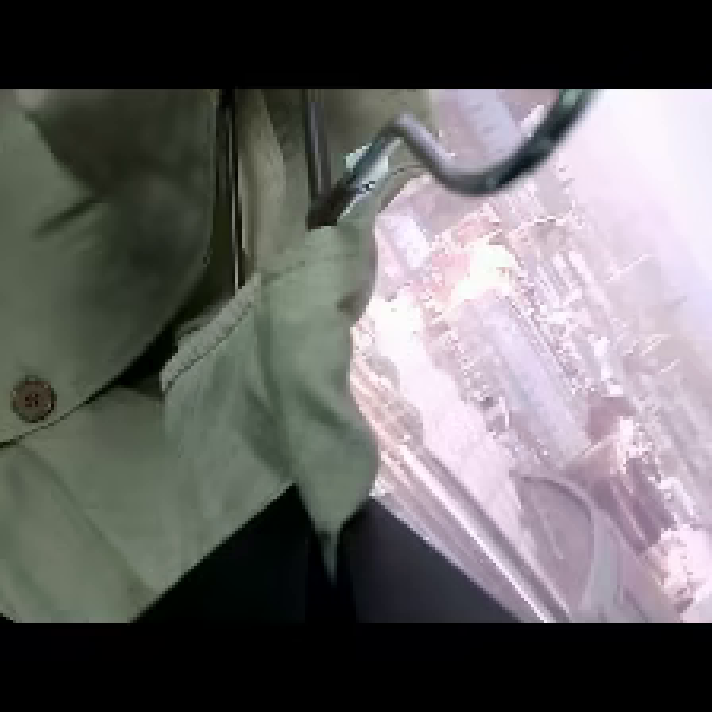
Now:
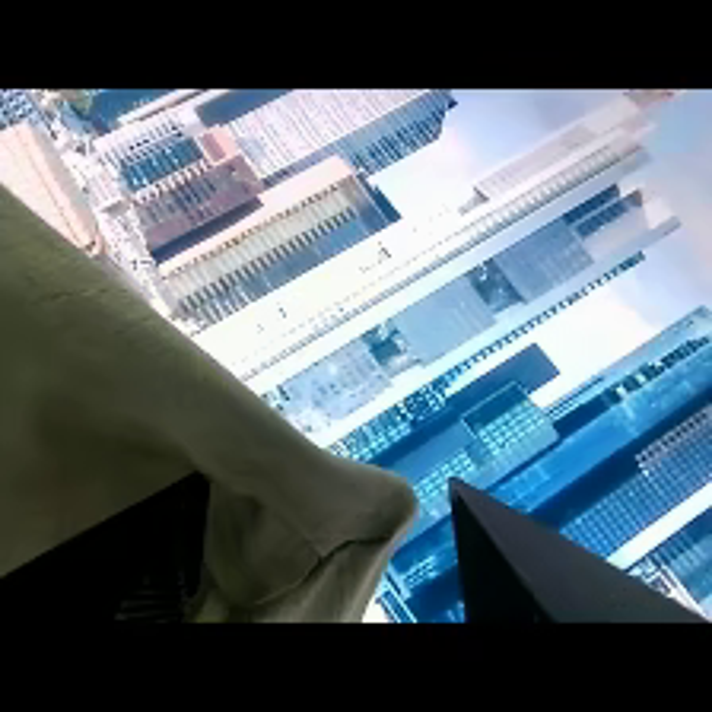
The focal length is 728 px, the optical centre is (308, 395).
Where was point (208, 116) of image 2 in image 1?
out of view
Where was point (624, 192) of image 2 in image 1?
out of view
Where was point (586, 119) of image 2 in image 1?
out of view
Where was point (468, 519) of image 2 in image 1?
on the gripper
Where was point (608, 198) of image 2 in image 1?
out of view
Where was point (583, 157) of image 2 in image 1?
out of view
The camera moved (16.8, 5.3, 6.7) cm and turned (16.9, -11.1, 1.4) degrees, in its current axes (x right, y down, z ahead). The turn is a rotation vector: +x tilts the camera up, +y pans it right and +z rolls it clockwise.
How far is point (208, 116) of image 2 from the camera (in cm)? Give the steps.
Same point in image 1: out of view, so can't triangulate
Depth by eye ≈ 49.3 cm
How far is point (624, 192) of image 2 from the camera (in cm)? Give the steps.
Same point in image 1: out of view, so can't triangulate
Depth by eye ≈ 47.0 cm
